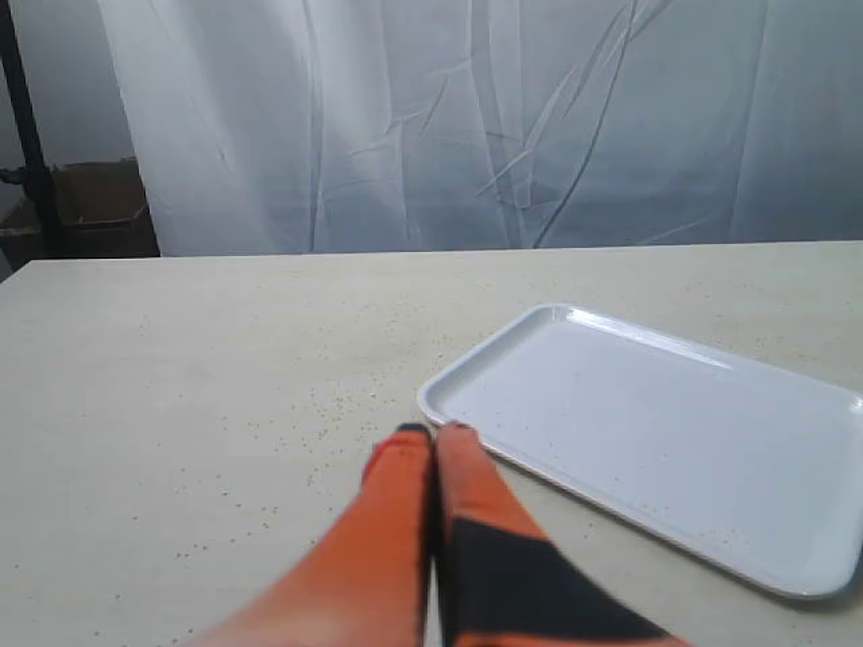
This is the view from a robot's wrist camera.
Need the left-right offset of the tray at <676, 432> wrt the fingertips. Report lengths in millimeters. No need to be exact.
155mm to the right
From the fingertips, how far forward (along the gripper axis) is the tray at <676, 432> in millimeters? No need to be exact.
265mm
